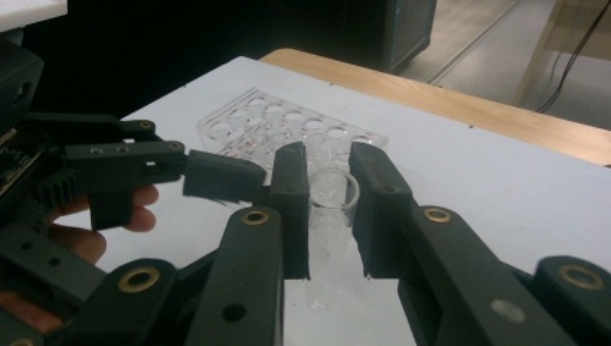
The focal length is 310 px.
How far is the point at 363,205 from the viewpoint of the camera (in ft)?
0.281

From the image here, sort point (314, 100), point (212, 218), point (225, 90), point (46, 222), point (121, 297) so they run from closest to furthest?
point (121, 297)
point (46, 222)
point (212, 218)
point (314, 100)
point (225, 90)

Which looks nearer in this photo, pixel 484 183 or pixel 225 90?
pixel 484 183

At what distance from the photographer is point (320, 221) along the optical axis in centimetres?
8.7

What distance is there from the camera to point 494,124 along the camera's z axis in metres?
0.398

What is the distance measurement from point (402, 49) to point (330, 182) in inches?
71.48

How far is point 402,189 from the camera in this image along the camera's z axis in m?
0.077

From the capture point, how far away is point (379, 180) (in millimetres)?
82

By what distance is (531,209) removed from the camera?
0.903ft

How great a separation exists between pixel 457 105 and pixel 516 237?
23.2 centimetres

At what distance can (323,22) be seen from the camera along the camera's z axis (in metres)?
1.308

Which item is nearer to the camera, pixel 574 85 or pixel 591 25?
pixel 591 25

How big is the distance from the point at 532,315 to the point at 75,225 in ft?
1.209

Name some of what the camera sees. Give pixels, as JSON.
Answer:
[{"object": "clear test tube", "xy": [327, 216]}]

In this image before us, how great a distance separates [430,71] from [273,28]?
3.745ft

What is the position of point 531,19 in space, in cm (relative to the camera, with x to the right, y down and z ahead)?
(169.1, -114.7, 232.6)

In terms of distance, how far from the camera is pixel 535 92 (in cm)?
157.4

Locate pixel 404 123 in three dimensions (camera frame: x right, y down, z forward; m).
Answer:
(0.121, -0.060, 0.382)
